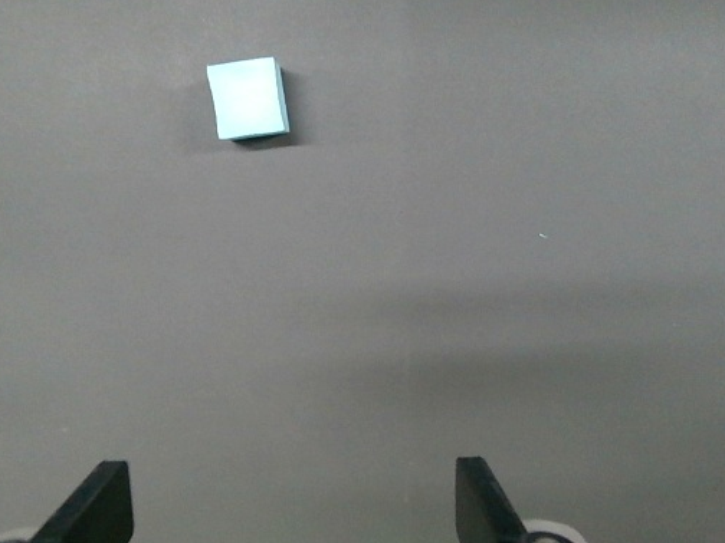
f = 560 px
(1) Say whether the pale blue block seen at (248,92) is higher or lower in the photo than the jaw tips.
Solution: higher
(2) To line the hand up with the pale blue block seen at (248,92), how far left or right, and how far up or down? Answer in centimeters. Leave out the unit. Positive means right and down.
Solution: -6.1, -19.8
